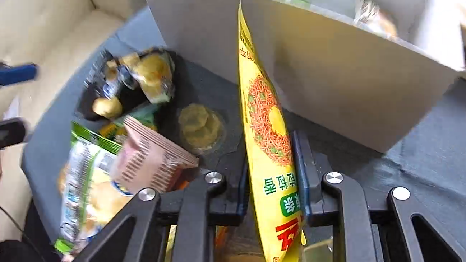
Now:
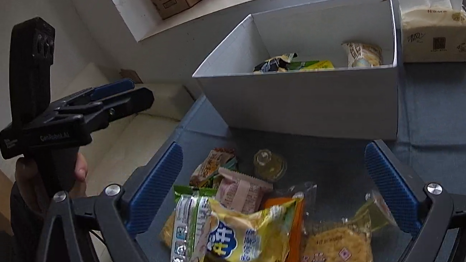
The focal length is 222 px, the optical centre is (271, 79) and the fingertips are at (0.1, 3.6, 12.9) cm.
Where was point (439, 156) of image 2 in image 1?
[426, 196]
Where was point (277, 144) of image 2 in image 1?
[226, 99]
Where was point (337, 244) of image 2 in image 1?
out of view
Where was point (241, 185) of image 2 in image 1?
[151, 157]
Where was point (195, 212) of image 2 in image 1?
[89, 171]
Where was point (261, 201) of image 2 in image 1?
[176, 181]
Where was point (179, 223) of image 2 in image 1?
[71, 179]
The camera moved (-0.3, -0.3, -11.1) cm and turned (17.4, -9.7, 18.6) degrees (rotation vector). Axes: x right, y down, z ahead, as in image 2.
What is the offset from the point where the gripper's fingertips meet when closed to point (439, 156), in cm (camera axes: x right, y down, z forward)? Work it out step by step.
Same point in image 1: (426, 196)
Lens distortion: too large to triangulate
Depth ≈ 19.7 cm
Right of the camera ≈ 20.3 cm
Down from the camera ≈ 9.3 cm
From the fingertips = (right, down, depth) - fingertips = (20.3, 9.3, 19.7) - (0.1, 3.6, 12.9) = (20.2, 5.7, 6.8) cm
Would the fingertips close on that exact spot? no
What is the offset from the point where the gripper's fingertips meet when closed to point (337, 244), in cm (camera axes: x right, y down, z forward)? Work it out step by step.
Same point in image 1: out of view, so can't triangulate
Depth ≈ 15.8 cm
Right of the camera ≈ 6.2 cm
Down from the camera ≈ 15.6 cm
From the fingertips = (right, down, depth) - fingertips = (6.2, 15.6, 15.8) - (0.1, 3.6, 12.9) = (6.1, 12.0, 2.9) cm
Would the fingertips close on that exact spot? no
